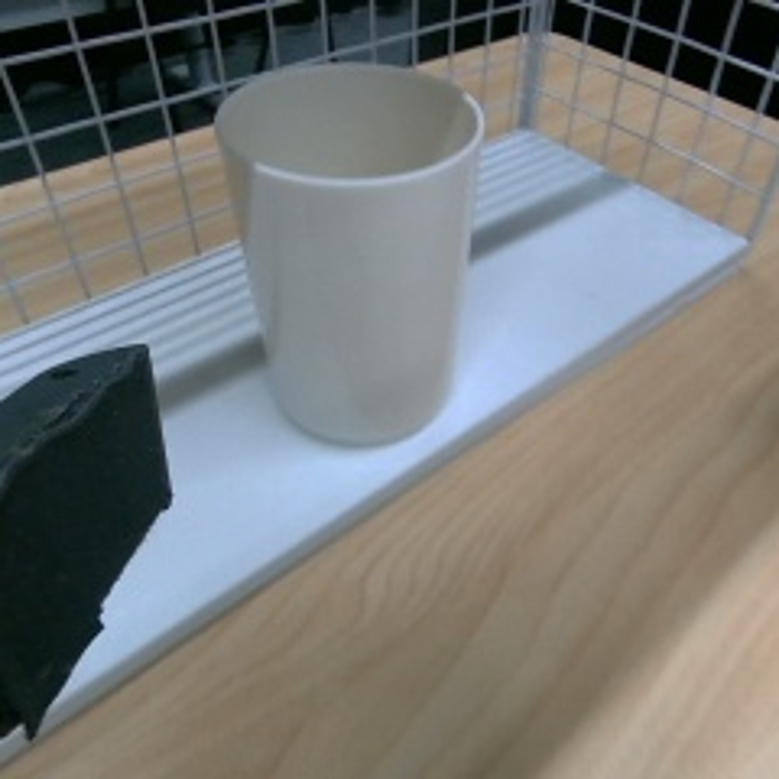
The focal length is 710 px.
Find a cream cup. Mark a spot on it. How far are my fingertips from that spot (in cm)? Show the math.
Where the fingertips would meet: at (507, 402), depth ≈ 11.2 cm
Cream cup: at (352, 245), depth ≈ 18.8 cm
Ahead = object depth − fingertip depth = 18.8 − 11.2 = 7.6 cm
Right of the fingertips ≈ -3.5 cm
Down from the fingertips ≈ -4.1 cm
Total distance = √(ahead² + right² + down²) = √(7.6² + (-3.5)² + (-4.1)²) = 9.3 cm
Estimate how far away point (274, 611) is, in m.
0.216
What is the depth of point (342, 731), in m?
0.193
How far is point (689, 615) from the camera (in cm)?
22.3
